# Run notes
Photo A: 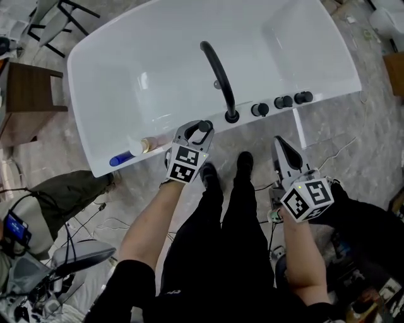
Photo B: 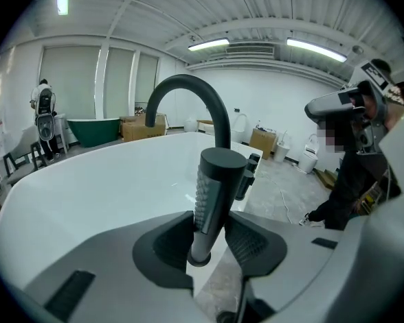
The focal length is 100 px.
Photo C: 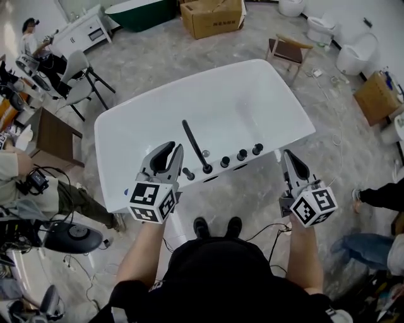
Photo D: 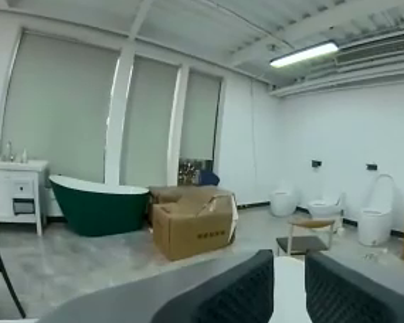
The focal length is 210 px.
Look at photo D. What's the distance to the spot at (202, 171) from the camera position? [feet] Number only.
13.1
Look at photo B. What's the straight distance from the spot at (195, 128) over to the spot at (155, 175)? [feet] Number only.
11.5
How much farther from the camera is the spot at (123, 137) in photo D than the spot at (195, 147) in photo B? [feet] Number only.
8.4
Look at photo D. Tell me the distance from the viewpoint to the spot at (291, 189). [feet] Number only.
13.1
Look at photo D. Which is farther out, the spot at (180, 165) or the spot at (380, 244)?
spot at (180, 165)
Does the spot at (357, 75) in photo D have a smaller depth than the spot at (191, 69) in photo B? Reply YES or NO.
YES
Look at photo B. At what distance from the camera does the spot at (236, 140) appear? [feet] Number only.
10.0
